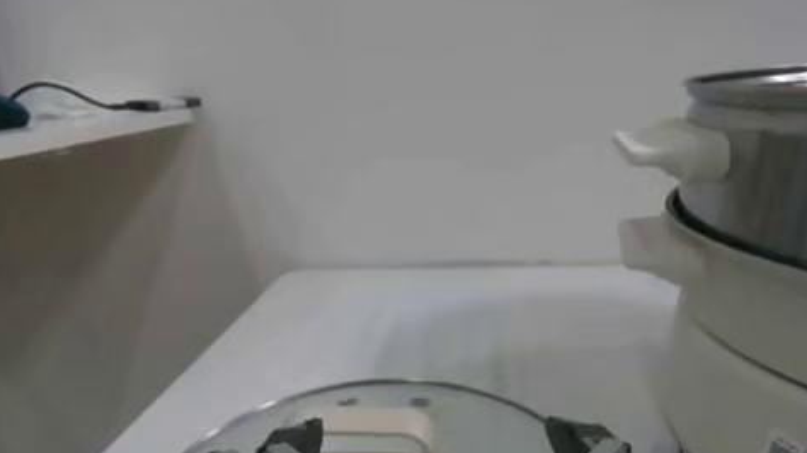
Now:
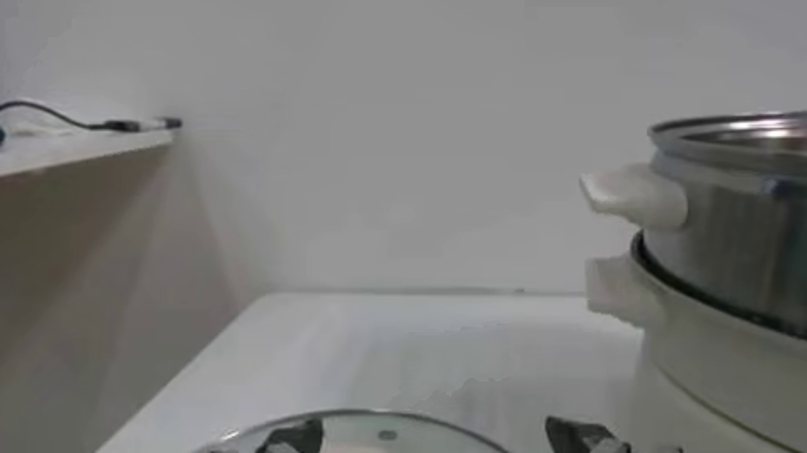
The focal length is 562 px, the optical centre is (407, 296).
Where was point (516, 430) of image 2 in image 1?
[551, 396]
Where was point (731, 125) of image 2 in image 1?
[771, 78]
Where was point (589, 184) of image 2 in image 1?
[625, 139]
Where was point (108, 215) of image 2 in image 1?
[131, 197]
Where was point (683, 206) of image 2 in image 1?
[726, 153]
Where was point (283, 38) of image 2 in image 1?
[300, 10]
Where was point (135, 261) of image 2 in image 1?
[159, 242]
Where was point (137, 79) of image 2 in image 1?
[155, 58]
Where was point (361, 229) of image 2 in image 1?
[383, 203]
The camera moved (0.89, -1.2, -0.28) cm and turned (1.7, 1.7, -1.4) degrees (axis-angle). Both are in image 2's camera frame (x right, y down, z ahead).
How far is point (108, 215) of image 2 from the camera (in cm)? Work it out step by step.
Match in image 1: (131, 197)
Lens distortion: small
Corrected for the turn = (131, 197) rotated by (-1.7, -1.7, 1.4) degrees = (114, 206)
Parallax in y = 206 − 215 = -9 px, too small to triangulate
Depth ≈ 71.5 cm
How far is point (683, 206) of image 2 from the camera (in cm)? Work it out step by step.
Match in image 1: (726, 153)
Lens distortion: small
Corrected for the turn = (726, 153) rotated by (-1.7, -1.7, 1.4) degrees = (705, 180)
Parallax in y = 180 − 206 = -26 px
Pixels from centre = 180 − 296 = -116 px
Depth = (focal length × move down − pixels from centre × move ahead) ÷ parallax = (562 × (-1.2) − (-116) × (-0.28)) ÷ (-26) = (-674.4 − 32.48) ÷ (-26) = -706.88 ÷ (-26) = 27.2 cm
